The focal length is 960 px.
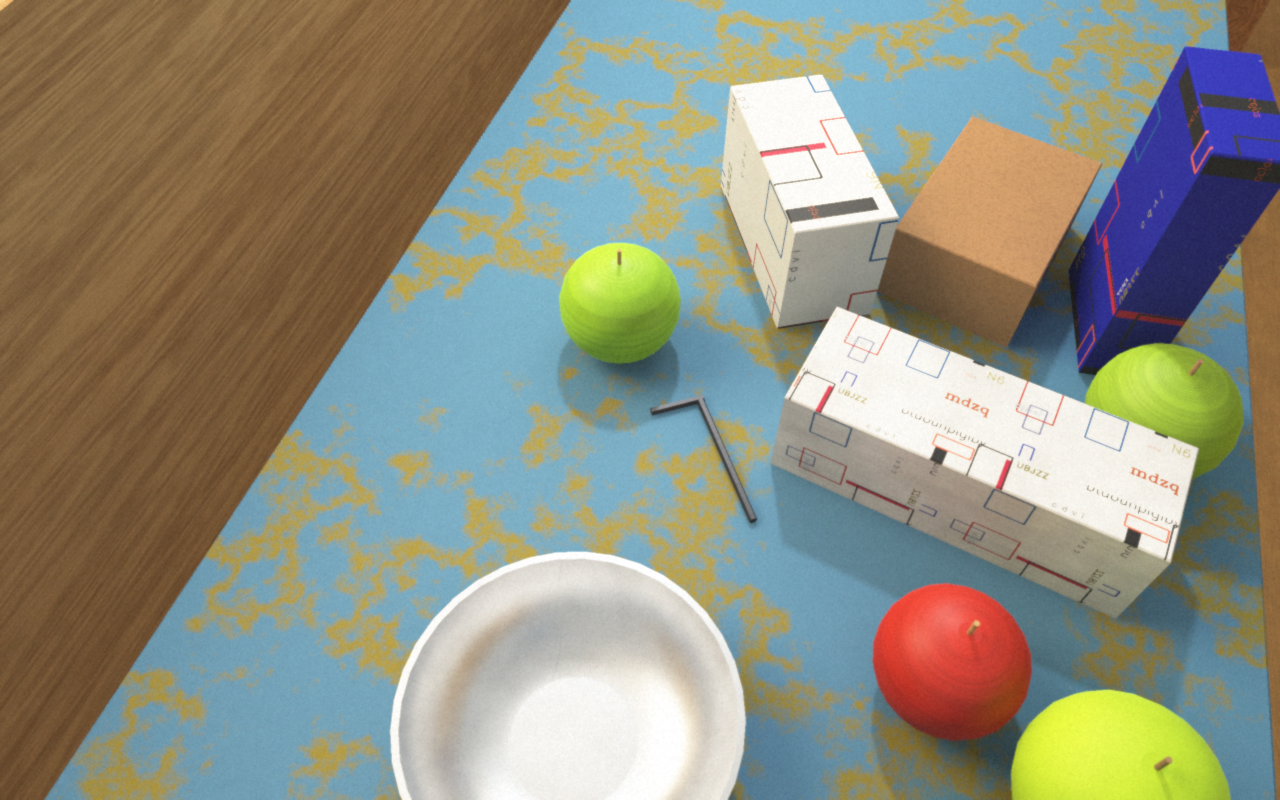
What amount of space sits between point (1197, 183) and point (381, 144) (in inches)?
25.59

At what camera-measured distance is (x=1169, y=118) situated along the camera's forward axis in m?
0.498

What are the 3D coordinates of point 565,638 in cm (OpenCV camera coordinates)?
(-3.6, 11.5, 46.6)

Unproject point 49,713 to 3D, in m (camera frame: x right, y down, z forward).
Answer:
(-0.388, 0.206, 0.634)

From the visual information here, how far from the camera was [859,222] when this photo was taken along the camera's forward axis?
1.750ft

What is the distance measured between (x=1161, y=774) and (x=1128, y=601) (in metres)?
0.118

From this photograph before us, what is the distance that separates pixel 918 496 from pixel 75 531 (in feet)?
1.696

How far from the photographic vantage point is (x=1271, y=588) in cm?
141.5

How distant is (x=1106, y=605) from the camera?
478 mm

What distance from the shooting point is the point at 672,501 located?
1.711 ft

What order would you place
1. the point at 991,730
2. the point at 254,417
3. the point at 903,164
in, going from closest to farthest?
the point at 991,730 → the point at 903,164 → the point at 254,417

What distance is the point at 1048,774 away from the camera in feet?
1.253

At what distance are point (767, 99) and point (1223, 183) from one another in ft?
0.842

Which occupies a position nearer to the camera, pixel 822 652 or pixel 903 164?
pixel 822 652

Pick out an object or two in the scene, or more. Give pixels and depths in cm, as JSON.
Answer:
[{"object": "box", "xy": [805, 200], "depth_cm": 54.3}]

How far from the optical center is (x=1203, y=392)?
482mm

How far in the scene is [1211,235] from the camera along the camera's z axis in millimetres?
479

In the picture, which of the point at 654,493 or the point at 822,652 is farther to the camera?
the point at 654,493
